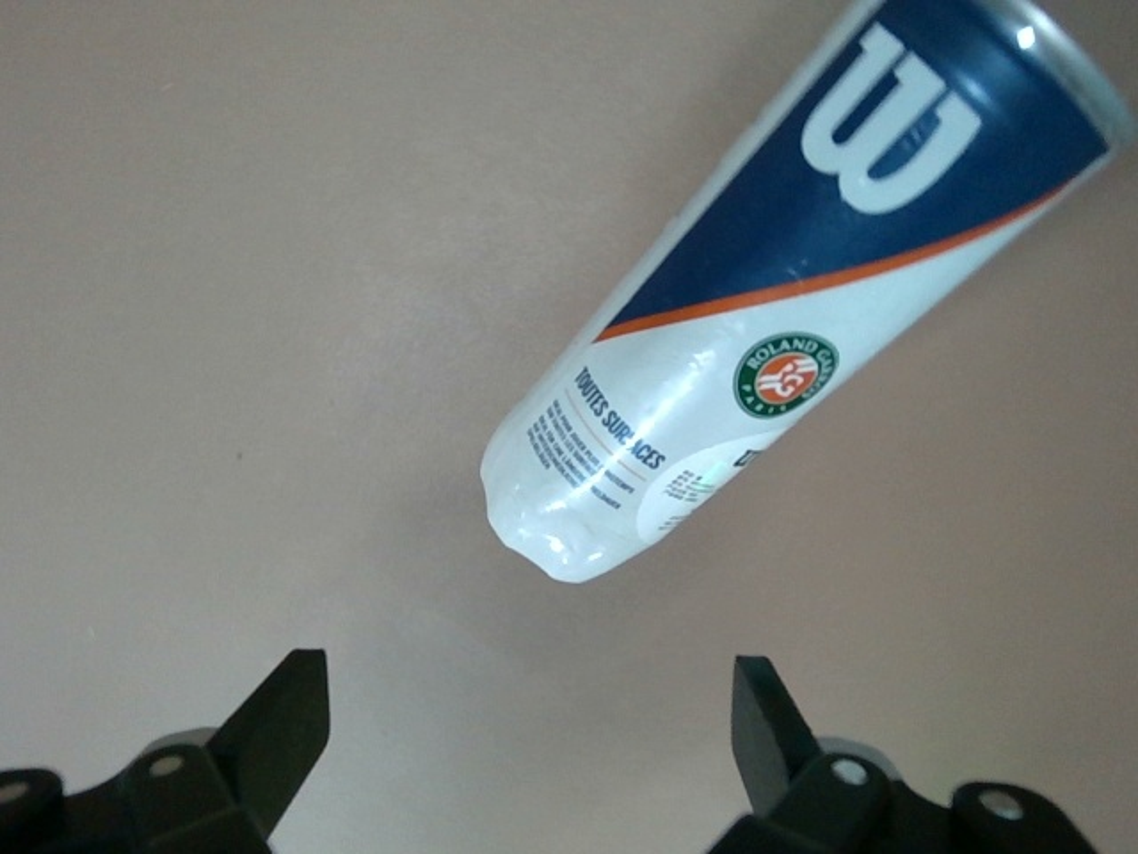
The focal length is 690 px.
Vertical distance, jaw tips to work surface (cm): 15
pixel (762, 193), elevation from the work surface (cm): 6
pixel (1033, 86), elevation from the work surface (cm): 7
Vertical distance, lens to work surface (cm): 25
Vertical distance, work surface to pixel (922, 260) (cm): 7
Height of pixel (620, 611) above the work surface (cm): 0
